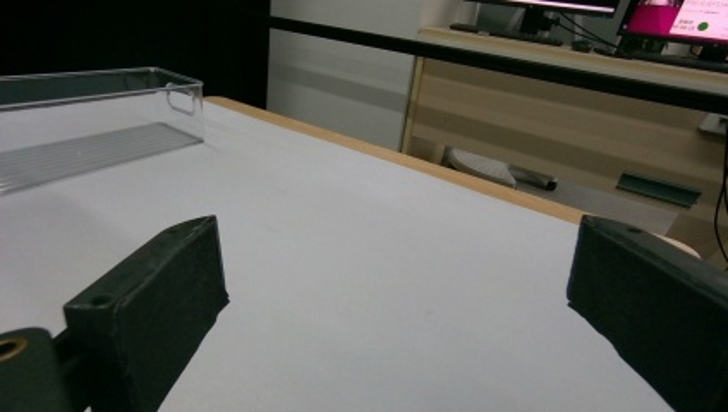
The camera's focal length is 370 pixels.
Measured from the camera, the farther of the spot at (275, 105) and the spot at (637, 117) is the spot at (275, 105).
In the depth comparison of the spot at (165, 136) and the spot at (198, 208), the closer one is the spot at (198, 208).
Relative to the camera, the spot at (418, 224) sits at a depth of 35.8cm.
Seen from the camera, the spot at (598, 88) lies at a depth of 92.6cm.
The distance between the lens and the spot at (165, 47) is 125.8cm.
